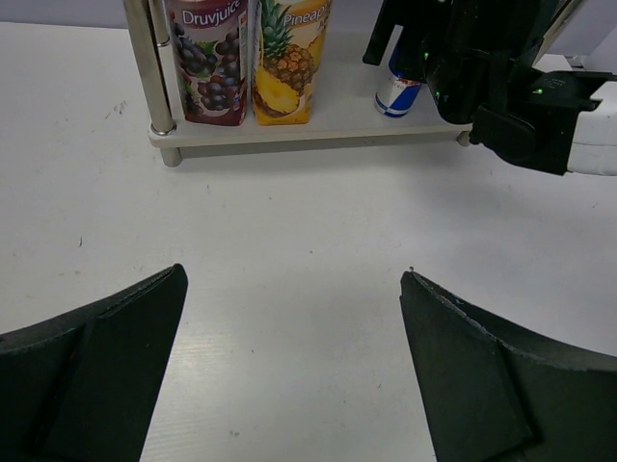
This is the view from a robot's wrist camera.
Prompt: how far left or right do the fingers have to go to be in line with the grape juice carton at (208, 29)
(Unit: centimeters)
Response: My estimate is 8.8 cm left.

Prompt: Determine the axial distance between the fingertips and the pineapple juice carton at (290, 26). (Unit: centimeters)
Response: Roughly 29.6 cm ahead of the tips.

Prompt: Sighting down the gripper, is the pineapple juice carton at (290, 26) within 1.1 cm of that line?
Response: No

